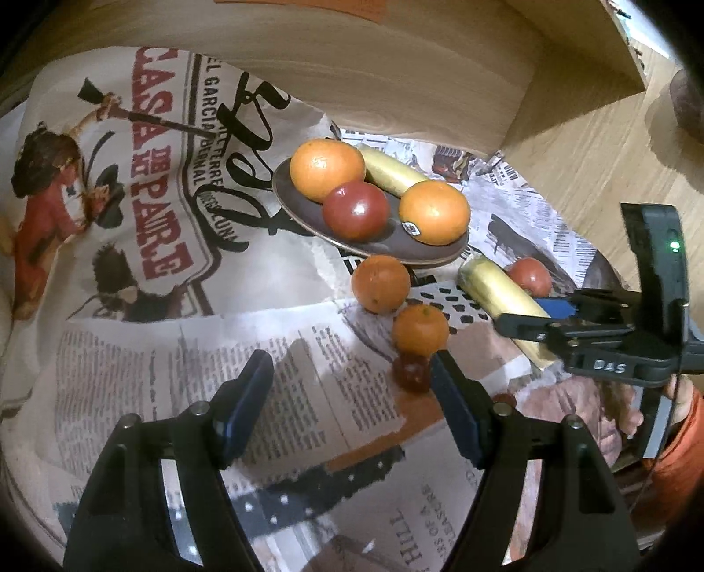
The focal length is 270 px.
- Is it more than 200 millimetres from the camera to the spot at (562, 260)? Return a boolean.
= true
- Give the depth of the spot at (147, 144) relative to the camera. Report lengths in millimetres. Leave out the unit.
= 156
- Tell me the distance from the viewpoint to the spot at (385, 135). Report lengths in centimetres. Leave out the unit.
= 36.6
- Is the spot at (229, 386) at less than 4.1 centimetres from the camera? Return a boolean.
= false
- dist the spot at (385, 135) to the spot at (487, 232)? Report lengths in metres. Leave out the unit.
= 0.211
